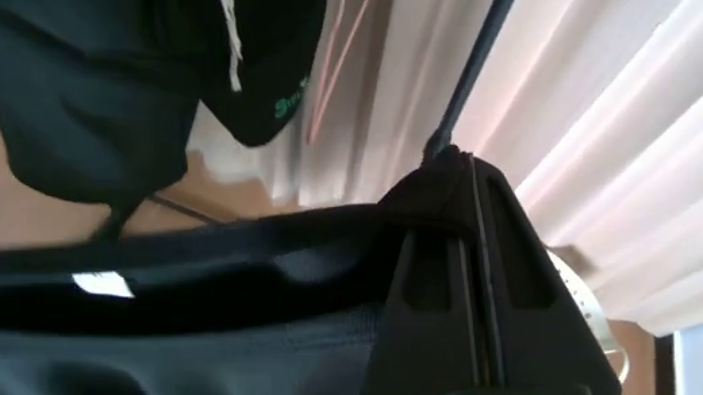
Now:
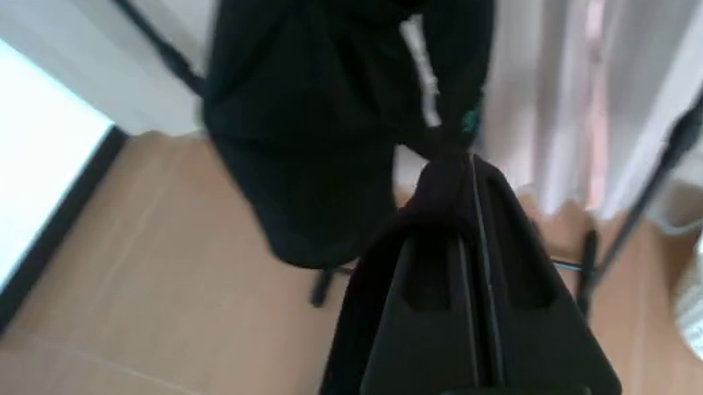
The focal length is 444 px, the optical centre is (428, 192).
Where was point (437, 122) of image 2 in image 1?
[238, 87]
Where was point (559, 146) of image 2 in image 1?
[366, 161]
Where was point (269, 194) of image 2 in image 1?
[17, 83]
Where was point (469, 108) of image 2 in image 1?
[284, 97]
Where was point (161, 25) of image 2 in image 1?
out of view
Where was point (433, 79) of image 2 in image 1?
[238, 41]
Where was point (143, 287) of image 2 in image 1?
out of view
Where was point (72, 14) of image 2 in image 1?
out of view
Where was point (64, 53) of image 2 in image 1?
out of view
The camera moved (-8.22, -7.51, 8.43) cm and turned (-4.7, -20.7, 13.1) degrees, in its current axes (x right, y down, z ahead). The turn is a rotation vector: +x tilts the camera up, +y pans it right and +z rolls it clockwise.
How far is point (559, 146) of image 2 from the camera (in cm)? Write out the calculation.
Match in image 1: (366, 161)
Lens distortion: small
With the camera's turn undone = (366, 161) rotated by (4.7, 20.7, -13.1) degrees = (517, 120)
Shift in x = 517 - 559 = -42 px
Pixels from centre = 517 - 428 = 89 px
Depth = (focal length · move right - pixels from centre · move ahead) / shift = (444 · (-8.22) - 89 · 8.43) / (-42) = (-3649.68 - 750.27) / (-42) = -4399.95 / (-42) = 104.8 cm
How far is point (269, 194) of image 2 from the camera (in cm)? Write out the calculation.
Match in image 1: (17, 83)
Lens distortion: small
With the camera's turn undone = (17, 83) rotated by (4.7, 20.7, -13.1) degrees = (230, 133)
Shift in y = 133 - 194 = -61 px
Pixels from centre = 133 - 192 = -59 px
Depth = (focal length · move down - pixels from centre · move ahead) / shift = (444 · (-7.51) - (-59) · 8.43) / (-61) = (-3334.44 - (-497.37)) / (-61) = -2837.07 / (-61) = 46.5 cm
